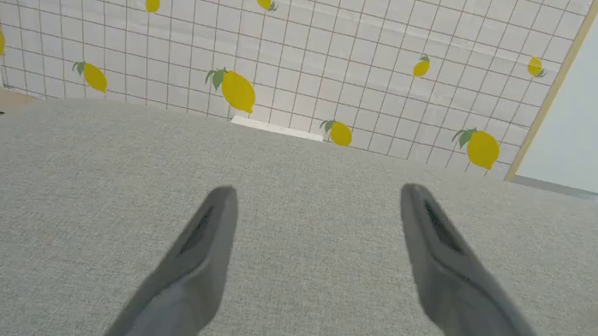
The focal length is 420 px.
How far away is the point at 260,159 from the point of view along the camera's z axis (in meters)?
0.40

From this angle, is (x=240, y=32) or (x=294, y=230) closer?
(x=294, y=230)

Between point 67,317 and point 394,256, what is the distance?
0.690 feet

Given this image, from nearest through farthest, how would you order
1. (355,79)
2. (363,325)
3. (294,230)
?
(363,325), (294,230), (355,79)

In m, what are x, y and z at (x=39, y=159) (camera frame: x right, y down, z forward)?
(-0.214, -0.008, 0.343)

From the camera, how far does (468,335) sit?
0.231 feet

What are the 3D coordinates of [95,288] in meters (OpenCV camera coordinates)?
(-0.117, 0.069, 0.239)

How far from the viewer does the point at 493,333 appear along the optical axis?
2.64 inches

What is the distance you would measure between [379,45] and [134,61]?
54.6 cm

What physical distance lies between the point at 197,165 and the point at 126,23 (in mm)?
686

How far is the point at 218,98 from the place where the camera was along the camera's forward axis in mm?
974

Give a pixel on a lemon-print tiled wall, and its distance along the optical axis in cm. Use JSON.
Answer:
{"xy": [270, 31], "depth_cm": 89.0}

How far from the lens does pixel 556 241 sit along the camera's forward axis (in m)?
0.37

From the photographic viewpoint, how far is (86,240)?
269 millimetres

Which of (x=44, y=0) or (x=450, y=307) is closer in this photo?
(x=450, y=307)

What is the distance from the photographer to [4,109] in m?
1.03

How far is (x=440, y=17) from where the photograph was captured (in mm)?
846

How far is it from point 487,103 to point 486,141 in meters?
0.09
